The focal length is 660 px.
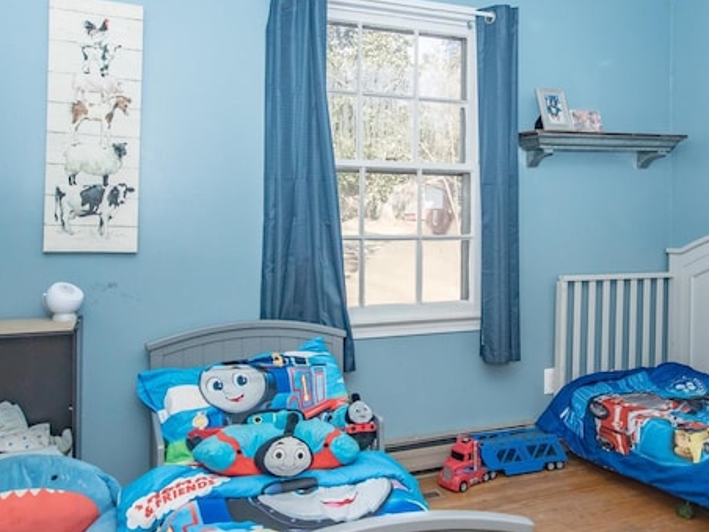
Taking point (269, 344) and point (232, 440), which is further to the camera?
point (269, 344)

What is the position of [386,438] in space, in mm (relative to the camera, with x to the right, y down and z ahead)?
(149, 800, 3086)

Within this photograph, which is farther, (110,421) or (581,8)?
(581,8)

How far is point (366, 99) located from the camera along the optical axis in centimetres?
307

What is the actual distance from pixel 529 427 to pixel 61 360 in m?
2.20

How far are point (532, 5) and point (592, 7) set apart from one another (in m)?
0.39

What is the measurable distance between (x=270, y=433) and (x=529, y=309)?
1.69 meters

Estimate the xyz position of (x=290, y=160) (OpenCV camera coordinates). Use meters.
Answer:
(-0.26, -0.44, 2.76)

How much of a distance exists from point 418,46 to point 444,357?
149 cm

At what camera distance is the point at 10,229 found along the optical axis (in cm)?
244

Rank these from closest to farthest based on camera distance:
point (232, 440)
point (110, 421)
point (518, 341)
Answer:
point (232, 440) < point (110, 421) < point (518, 341)

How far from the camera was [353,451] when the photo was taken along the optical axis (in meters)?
2.24

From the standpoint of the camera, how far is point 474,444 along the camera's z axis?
2.99 m

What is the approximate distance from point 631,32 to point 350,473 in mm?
2858

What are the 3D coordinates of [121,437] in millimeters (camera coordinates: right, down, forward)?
(-916, 673, 2621)

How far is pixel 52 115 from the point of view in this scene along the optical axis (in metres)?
2.46

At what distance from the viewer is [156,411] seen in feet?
7.91

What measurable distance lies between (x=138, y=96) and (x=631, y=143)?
7.94 ft

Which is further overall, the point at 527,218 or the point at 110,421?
the point at 527,218

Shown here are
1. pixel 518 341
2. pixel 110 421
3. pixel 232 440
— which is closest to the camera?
pixel 232 440

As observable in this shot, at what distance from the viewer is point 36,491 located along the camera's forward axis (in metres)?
1.92

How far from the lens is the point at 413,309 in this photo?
3.19 meters

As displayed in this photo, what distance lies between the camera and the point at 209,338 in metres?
2.70
